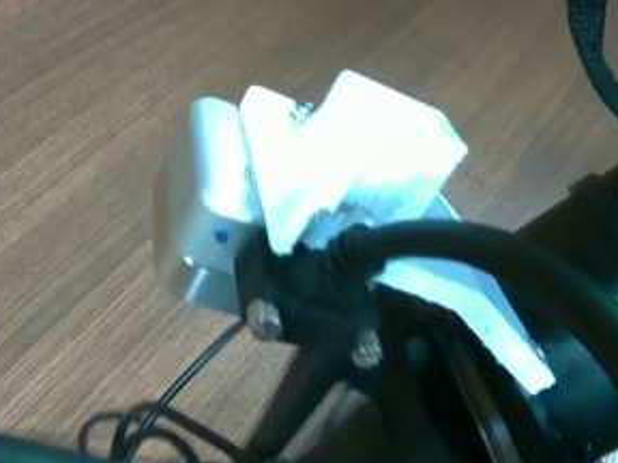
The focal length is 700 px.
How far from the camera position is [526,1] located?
0.637 metres

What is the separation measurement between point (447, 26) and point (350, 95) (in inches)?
19.81

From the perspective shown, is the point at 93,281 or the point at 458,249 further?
the point at 93,281

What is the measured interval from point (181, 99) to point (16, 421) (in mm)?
235

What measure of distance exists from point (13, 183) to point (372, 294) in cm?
34.9

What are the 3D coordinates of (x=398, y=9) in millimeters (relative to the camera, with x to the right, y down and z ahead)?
(74, -185, 585)

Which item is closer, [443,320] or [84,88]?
[443,320]

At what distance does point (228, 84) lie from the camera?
49.8cm

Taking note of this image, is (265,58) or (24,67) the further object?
(265,58)

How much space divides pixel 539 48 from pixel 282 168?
554 millimetres

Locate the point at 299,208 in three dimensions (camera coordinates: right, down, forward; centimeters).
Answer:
(-0.2, -0.4, 11.7)

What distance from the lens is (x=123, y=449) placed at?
35.9cm

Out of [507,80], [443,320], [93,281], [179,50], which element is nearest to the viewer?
[443,320]

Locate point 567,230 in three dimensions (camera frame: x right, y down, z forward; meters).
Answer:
(0.059, 0.000, 0.159)

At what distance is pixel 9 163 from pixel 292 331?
351 millimetres

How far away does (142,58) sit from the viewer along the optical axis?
48.9 cm

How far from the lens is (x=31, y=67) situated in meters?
0.461

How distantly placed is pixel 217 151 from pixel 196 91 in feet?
1.241

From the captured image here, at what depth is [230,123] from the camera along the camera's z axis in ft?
0.428

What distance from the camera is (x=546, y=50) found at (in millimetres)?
611

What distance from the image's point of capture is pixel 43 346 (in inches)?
14.84

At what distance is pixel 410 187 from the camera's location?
126mm

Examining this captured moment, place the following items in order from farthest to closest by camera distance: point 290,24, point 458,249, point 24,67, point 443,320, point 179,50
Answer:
point 290,24, point 179,50, point 24,67, point 443,320, point 458,249
